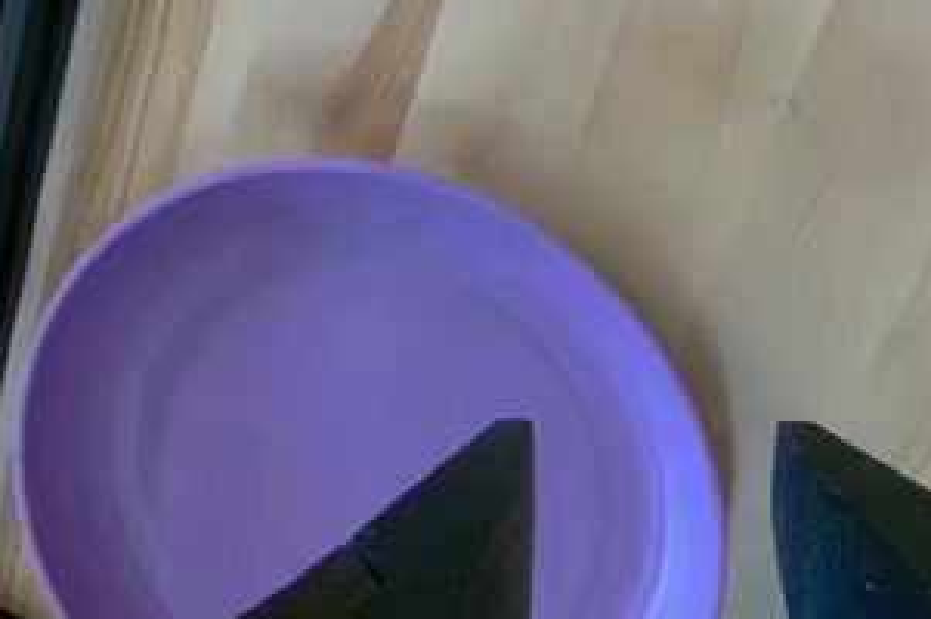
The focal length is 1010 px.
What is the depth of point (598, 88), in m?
0.249
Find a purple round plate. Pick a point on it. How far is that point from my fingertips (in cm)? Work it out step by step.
Where the fingertips would meet: at (668, 468), depth ~ 11.0 cm
Purple round plate: at (338, 471), depth ~ 28.9 cm
Ahead = object depth - fingertip depth = 28.9 - 11.0 = 17.9 cm
Right of the fingertips ~ -7.8 cm
Down from the fingertips ~ 3.2 cm
Distance = sqrt(ahead**2 + right**2 + down**2) = sqrt(17.9**2 + (-7.8)**2 + 3.2**2) = 19.8 cm
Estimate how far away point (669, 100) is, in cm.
24.6
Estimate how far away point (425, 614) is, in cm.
6.5
